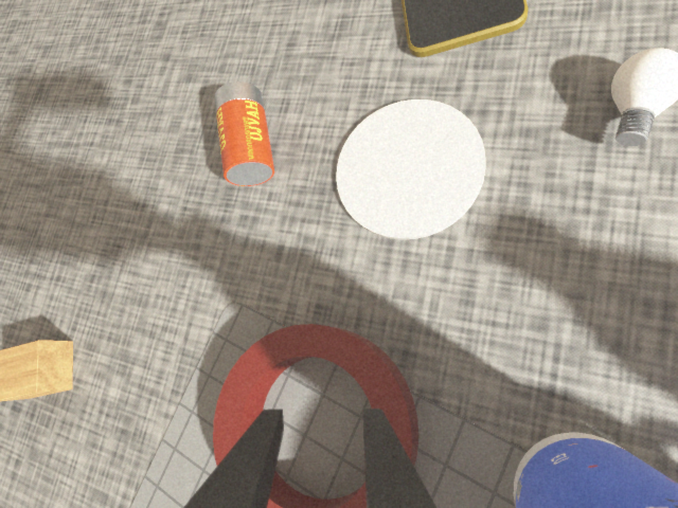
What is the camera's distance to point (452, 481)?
8.23 inches

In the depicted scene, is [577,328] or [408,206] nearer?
[577,328]

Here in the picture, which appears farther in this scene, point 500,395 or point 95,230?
point 95,230

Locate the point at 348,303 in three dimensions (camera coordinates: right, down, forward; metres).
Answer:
(0.005, 0.030, 0.249)

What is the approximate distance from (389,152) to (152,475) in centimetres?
25.2

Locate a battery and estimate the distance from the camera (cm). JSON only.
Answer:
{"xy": [243, 134], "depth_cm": 26.3}

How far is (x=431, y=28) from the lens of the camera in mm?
264

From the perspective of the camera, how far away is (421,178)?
0.813 feet

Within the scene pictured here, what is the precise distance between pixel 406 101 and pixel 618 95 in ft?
0.371

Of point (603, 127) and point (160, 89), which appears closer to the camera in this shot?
point (603, 127)

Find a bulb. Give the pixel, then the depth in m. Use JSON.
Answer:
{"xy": [644, 92], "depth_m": 0.199}

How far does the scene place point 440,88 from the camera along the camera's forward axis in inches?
10.31

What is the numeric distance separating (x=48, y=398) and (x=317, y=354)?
0.735 ft

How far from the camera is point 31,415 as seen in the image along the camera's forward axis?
0.305 meters

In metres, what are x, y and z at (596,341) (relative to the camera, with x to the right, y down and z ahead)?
(0.127, 0.043, 0.204)

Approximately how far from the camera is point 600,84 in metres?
0.232

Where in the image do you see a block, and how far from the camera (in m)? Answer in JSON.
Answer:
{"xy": [36, 369], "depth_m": 0.278}

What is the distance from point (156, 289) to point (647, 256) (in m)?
0.298

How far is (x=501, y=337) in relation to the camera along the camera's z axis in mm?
218

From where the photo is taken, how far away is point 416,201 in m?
0.245

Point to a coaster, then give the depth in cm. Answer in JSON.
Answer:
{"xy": [411, 169], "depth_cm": 25.1}
